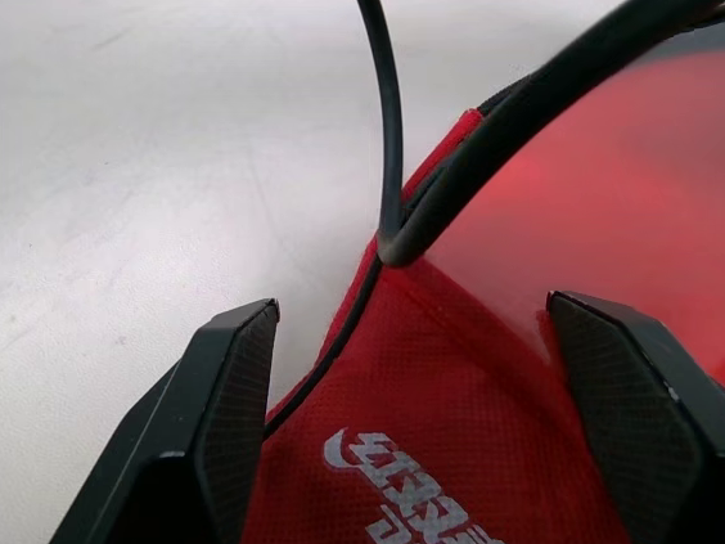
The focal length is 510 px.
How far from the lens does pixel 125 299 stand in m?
0.132

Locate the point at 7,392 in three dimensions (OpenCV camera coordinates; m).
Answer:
(-0.084, 0.029, 0.118)

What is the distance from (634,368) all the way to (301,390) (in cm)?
6.0

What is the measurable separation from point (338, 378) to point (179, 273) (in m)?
0.061

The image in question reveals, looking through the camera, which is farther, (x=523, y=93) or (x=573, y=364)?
(x=573, y=364)

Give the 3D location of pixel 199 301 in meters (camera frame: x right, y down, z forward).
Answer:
(-0.042, 0.008, 0.130)

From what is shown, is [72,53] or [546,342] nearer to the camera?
[546,342]

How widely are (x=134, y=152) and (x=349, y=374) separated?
117 mm

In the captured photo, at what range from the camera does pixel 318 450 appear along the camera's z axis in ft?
0.300

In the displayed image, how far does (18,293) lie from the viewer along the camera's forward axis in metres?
0.136

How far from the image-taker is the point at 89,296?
0.438ft

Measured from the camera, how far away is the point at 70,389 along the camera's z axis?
0.384ft

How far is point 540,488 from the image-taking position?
0.283 feet

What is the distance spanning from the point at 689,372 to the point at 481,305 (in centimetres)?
4.2

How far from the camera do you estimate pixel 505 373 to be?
0.325ft

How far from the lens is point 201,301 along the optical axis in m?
0.130

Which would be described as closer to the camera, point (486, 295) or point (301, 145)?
point (486, 295)

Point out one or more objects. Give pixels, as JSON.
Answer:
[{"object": "black cable", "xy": [386, 103]}]
